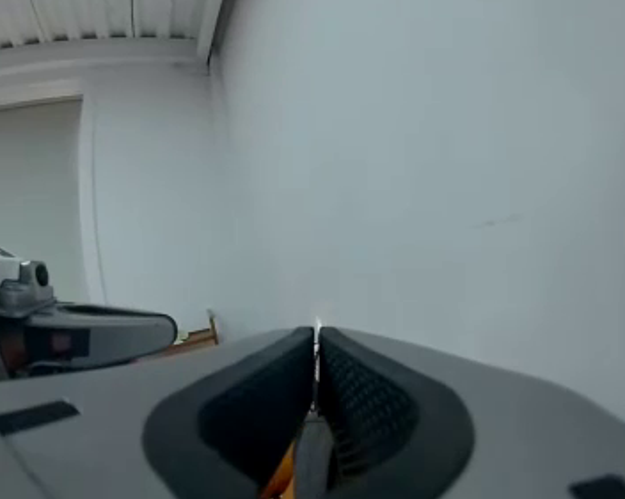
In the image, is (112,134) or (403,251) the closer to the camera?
(403,251)

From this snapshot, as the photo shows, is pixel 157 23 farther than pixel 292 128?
Yes

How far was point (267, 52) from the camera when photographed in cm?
95.2

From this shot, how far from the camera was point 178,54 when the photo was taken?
58.00 inches

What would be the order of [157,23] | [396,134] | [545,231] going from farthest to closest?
[157,23], [396,134], [545,231]

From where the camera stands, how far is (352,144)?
0.660m

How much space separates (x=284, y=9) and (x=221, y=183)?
47.03 inches

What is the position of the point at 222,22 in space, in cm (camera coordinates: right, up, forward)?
(-63.6, 152.3, 136.7)

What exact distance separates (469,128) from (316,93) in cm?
51.6

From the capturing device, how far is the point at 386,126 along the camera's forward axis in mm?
549

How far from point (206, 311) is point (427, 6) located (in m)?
1.834

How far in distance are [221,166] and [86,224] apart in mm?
957

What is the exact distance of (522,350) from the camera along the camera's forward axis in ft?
1.326

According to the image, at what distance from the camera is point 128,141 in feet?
4.773

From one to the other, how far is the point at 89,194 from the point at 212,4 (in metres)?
1.403

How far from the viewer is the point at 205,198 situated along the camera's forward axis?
168.8 centimetres

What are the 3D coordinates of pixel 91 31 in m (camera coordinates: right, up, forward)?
(-1.555, 1.395, 1.127)

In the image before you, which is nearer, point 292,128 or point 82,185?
point 292,128

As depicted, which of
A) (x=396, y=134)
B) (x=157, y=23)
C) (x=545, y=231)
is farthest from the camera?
(x=157, y=23)

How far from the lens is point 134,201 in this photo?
4.904ft

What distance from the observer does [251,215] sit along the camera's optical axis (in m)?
1.418

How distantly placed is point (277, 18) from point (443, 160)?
927 mm

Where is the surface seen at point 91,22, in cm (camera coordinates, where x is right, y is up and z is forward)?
(-150.6, 140.5, 105.8)
